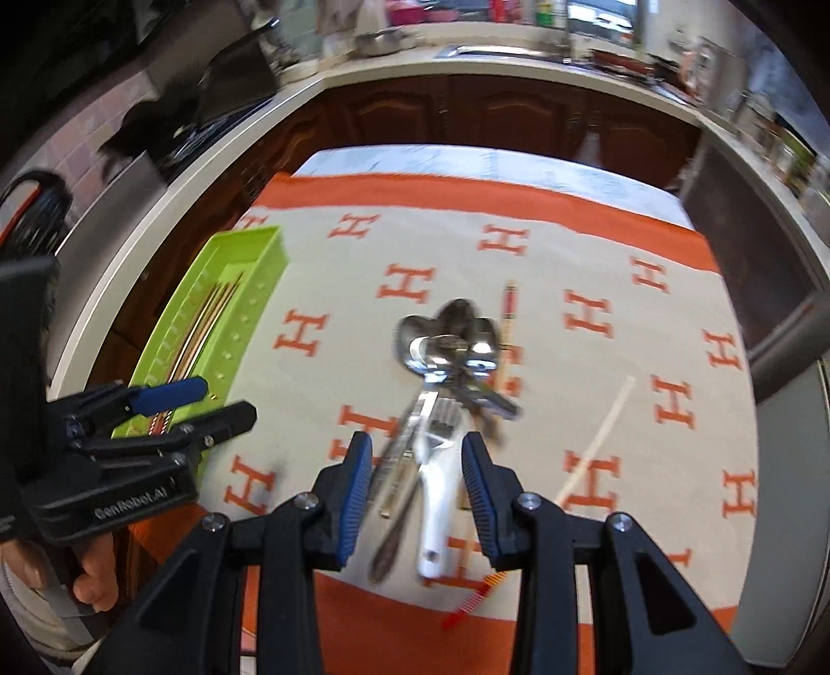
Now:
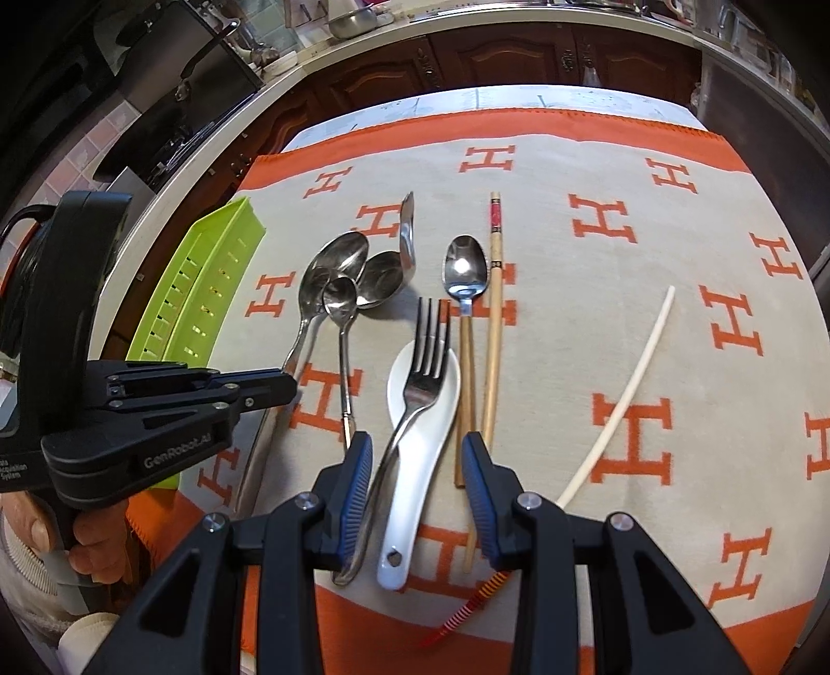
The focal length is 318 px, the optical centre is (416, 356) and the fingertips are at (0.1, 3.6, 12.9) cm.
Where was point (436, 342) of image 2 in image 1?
[454, 402]
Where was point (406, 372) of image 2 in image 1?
[429, 421]
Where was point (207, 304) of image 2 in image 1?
[236, 327]
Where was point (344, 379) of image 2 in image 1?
[381, 423]
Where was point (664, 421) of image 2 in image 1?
[614, 472]
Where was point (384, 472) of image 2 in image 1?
[411, 498]
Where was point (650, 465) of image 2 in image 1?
[602, 500]
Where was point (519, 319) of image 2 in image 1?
[519, 392]
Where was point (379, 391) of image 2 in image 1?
[408, 435]
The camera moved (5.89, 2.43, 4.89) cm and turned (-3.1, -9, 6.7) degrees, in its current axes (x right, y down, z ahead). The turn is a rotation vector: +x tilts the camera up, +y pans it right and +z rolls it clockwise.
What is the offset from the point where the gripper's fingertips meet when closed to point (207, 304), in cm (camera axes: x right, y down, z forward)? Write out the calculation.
Match in image 1: (236, 327)
Lens distortion: too large to triangulate
Depth by eye: about 23.7 cm
Right of the camera: about -18.7 cm
Down from the camera: about -4.7 cm
Offset = (right, down, depth) - fingertips = (-18.7, -4.7, 23.7) - (0.1, 3.6, 12.9) = (-18.8, -8.3, 10.8) cm
Between the fingers? no
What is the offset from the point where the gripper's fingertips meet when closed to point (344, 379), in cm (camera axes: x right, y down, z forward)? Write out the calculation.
Match in image 1: (381, 423)
Lens distortion: small
Corrected for the turn = (381, 423) rotated by (3.1, 9, -6.7) degrees = (438, 406)
Parallax in x = 438 - 344 = 94 px
Pixels from centre = 438 - 416 = 22 px
Depth = (focal length * move right - pixels from centre * move ahead) / parallax = (318 * 5.89 - 22 * 4.89) / 94 = (1873.02 - 107.58) / 94 = 1765.44 / 94 = 18.8 cm
Right of the camera = (x - centre x) * depth / focal length = (344 - 416) * 18.8 / 318 = -4.3 cm
Down from the camera = (y - centre y) * depth / focal length = (379 - 356) * 18.8 / 318 = 1.4 cm
Offset = (right, down, depth) - fingertips = (-4.3, 1.4, 18.8) - (0.1, 3.6, 12.9) = (-4.4, -2.2, 5.9) cm
Between the fingers? no
